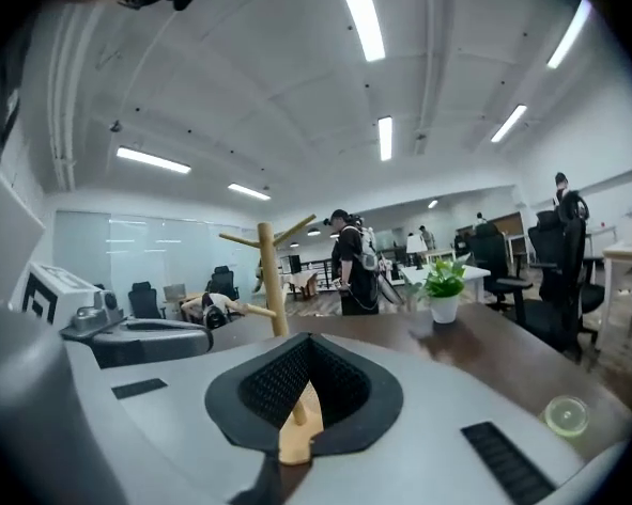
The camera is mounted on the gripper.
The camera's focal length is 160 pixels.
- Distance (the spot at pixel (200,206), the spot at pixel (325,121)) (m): 3.50
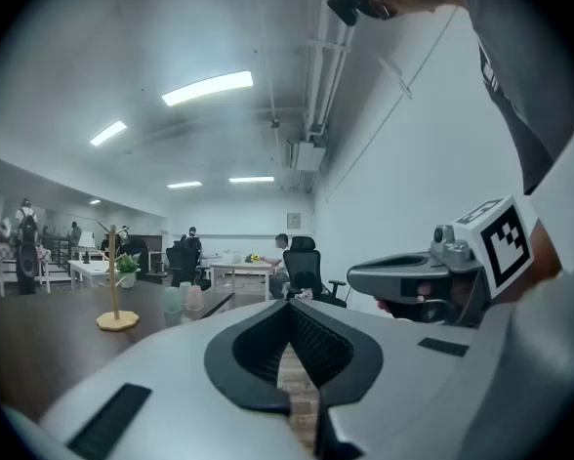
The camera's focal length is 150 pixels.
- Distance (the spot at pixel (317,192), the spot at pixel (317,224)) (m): 0.96
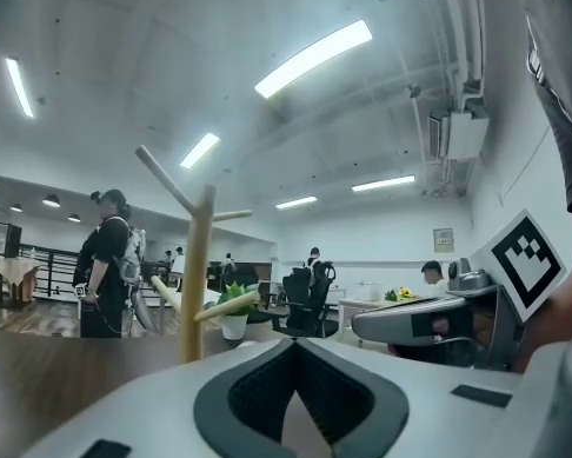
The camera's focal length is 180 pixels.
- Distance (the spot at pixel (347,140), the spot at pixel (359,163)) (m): 0.71
